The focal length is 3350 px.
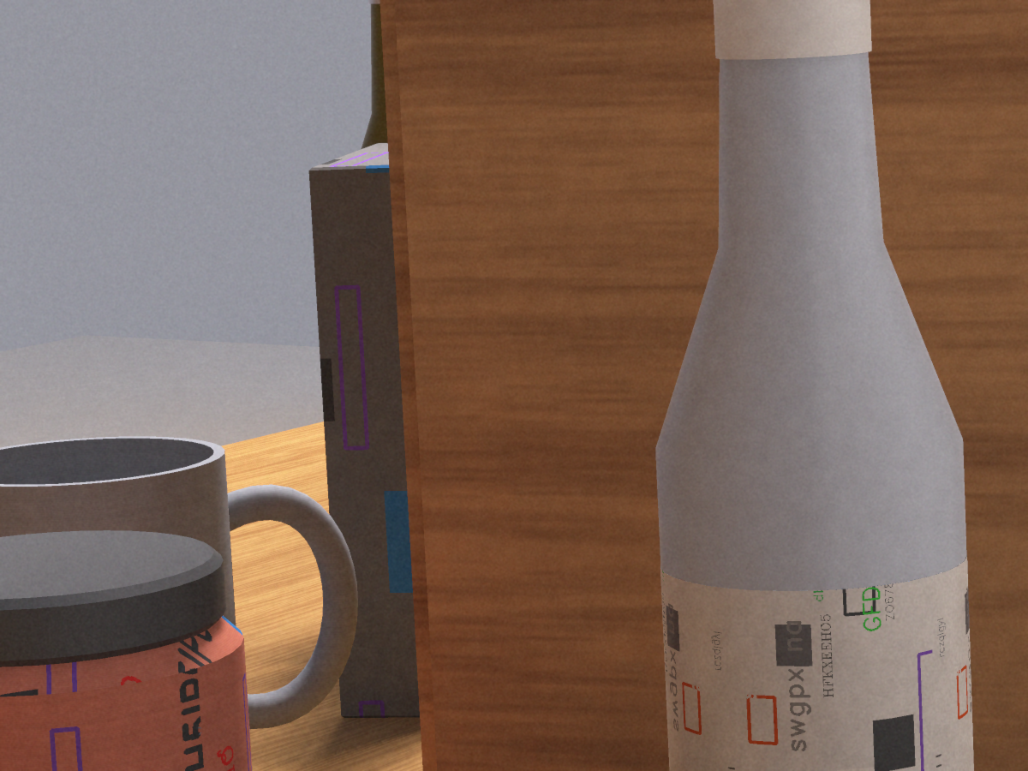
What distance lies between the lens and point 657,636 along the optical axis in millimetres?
800

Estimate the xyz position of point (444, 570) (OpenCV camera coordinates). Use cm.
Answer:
(-1.7, 4.5, 81.7)

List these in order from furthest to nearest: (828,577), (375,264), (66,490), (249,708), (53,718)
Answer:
(375,264) > (249,708) > (66,490) > (53,718) > (828,577)

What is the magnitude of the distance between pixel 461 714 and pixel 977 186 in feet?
0.60

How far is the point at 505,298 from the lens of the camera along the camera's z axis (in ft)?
2.63

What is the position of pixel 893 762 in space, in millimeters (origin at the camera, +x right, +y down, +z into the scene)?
(72, 72, 637)

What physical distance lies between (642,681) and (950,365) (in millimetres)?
109

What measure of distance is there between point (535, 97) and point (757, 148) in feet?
0.53

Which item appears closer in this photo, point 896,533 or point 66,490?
point 896,533

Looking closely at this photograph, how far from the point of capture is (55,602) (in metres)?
0.71

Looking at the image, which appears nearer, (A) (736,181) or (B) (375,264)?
(A) (736,181)

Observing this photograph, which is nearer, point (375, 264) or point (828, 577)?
point (828, 577)

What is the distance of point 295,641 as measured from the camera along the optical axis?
1.14 m

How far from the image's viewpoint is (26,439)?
5.82 m

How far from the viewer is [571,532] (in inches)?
31.64

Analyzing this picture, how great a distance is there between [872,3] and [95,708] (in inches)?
9.23

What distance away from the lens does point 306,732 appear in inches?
40.00

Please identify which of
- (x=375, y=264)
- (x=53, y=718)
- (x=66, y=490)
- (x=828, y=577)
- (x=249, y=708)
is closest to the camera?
(x=828, y=577)

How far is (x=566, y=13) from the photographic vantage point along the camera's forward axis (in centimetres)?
78.4

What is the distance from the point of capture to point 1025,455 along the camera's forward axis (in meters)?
0.76

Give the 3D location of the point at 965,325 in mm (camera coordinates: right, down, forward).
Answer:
(103, -14, 762)

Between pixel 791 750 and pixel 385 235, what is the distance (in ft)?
1.30
